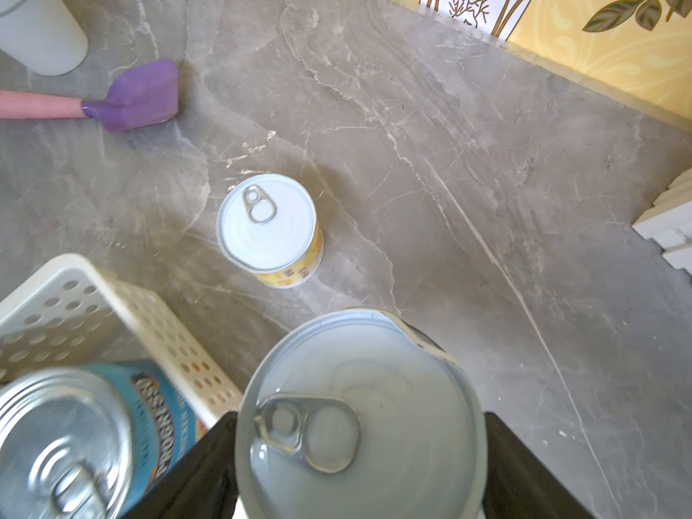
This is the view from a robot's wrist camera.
Relative to the camera, the surface at (202, 477) sits at a depth of 76 mm.
Comparing the surface at (458, 226) with the surface at (222, 467), the object at greater depth is the surface at (458, 226).
Of the surface at (418, 358) and the surface at (481, 109), the one farther from the camera is the surface at (481, 109).
The surface at (276, 35) appears at a camera distance of 349 mm.
The distance of the surface at (481, 109) from the surface at (276, 35) is about 251 mm.
